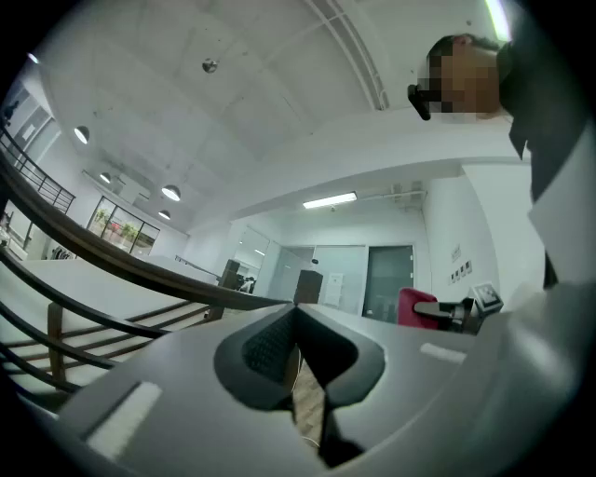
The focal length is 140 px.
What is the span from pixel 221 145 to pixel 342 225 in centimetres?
334.9

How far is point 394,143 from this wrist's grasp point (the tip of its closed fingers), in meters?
1.560

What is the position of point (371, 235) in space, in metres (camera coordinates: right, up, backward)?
(1.535, 0.072, -2.687)

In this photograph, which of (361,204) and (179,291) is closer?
(179,291)

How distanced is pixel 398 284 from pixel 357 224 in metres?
1.480

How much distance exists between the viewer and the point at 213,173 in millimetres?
3454

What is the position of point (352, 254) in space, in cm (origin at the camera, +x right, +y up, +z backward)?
(116.3, -33.2, -278.2)

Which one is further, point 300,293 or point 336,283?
point 336,283

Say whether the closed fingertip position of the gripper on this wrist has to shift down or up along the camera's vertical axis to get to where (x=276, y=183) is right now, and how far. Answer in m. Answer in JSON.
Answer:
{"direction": "up", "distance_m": 0.806}

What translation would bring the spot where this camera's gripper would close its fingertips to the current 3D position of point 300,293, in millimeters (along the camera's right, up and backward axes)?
(25, -358, -899)

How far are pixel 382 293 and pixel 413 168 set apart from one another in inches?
84.44

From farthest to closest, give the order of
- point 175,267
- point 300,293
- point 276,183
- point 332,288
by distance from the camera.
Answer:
point 332,288
point 276,183
point 175,267
point 300,293

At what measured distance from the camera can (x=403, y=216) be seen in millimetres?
2416

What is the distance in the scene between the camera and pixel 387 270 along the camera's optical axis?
2296 mm

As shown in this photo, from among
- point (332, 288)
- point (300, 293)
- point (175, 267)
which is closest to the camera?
point (300, 293)

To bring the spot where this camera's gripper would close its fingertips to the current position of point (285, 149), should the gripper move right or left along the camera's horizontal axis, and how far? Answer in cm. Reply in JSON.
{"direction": "left", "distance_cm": 19.5}

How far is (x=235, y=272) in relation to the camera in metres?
1.823

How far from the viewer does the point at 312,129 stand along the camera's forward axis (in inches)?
79.59

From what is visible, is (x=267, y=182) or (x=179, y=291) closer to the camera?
(x=179, y=291)

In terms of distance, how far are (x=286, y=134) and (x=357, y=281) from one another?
121.19 inches

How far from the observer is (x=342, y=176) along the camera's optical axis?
1184 millimetres

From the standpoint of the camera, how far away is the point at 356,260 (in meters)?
2.695

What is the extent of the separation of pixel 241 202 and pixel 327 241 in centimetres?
202.6

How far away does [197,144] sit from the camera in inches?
103.38

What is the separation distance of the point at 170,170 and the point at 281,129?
3.885 metres

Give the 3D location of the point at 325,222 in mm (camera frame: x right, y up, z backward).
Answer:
(745, 419, -3508)

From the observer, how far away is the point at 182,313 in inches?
50.80
